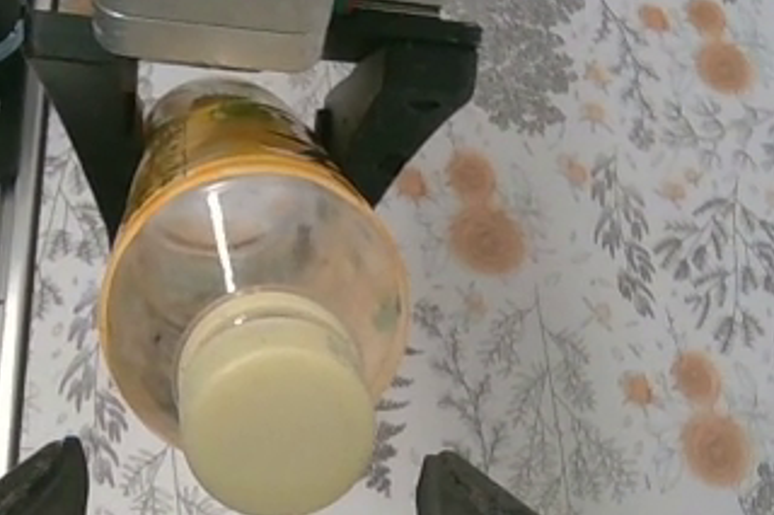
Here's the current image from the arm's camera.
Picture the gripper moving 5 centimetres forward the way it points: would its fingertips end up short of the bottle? No
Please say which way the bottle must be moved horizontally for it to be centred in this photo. Right
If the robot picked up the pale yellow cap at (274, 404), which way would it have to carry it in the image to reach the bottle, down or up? Up
